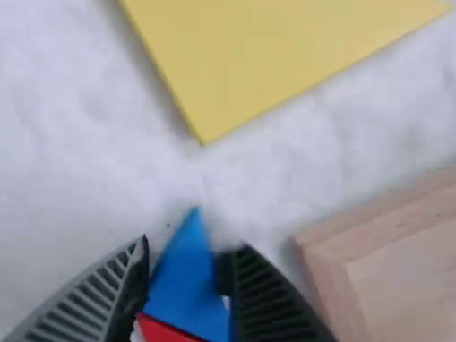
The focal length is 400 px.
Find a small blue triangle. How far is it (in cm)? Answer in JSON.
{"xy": [184, 300], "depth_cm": 11.9}
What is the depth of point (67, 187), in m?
0.115
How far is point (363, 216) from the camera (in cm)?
11.6
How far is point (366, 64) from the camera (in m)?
0.105
